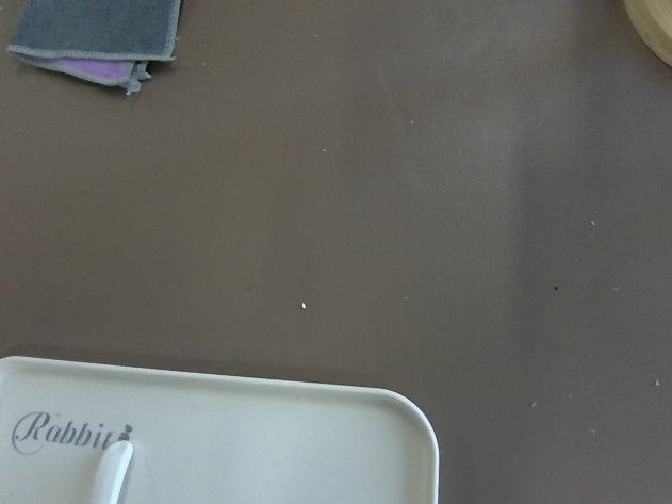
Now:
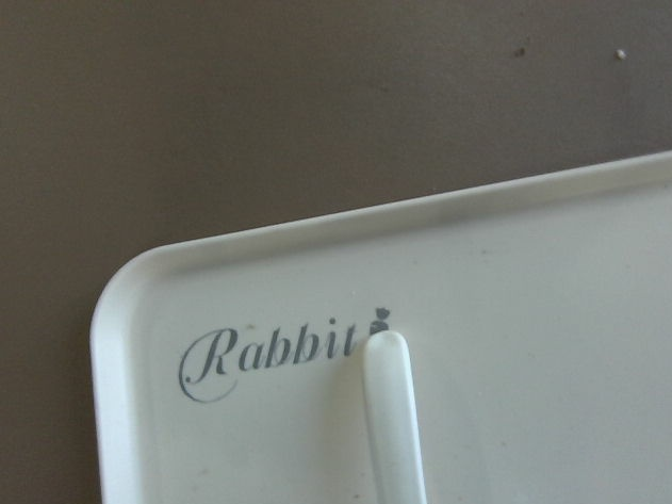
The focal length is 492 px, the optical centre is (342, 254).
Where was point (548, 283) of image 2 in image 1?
[219, 438]
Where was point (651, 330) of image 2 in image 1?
[263, 482]
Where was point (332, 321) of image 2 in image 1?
[101, 425]
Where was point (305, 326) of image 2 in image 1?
[86, 424]
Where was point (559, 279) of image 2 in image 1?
[226, 437]
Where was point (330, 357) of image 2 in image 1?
[94, 447]
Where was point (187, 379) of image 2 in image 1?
[17, 437]
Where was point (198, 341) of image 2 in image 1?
[28, 415]
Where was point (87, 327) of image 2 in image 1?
out of view
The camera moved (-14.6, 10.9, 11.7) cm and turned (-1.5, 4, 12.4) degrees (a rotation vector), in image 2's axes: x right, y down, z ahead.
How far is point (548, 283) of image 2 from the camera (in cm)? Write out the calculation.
In image 1: (219, 438)
Lens distortion: small
Corrected for the turn = (219, 438) rotated by (1.5, -4, -12.4) degrees = (225, 452)
Parallax in x = 225 - 548 = -323 px
Pixels from centre = 225 - 342 = -117 px
Depth = (focal length * move right - pixels from centre * move ahead) / parallax = (492 * (-14.6) - (-117) * 11.7) / (-323) = (-7183.2 - (-1368.9)) / (-323) = -5814.3 / (-323) = 18.0 cm
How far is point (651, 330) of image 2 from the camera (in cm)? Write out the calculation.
In image 1: (263, 482)
Lens distortion: small
Corrected for the turn = (263, 482) rotated by (1.5, -4, -12.4) degrees = (278, 484)
Parallax in x = 278 - 651 = -373 px
Pixels from centre = 278 - 342 = -64 px
Depth = (focal length * move right - pixels from centre * move ahead) / parallax = (492 * (-14.6) - (-64) * 11.7) / (-373) = (-7183.2 - (-748.8)) / (-373) = -6434.4 / (-373) = 17.3 cm
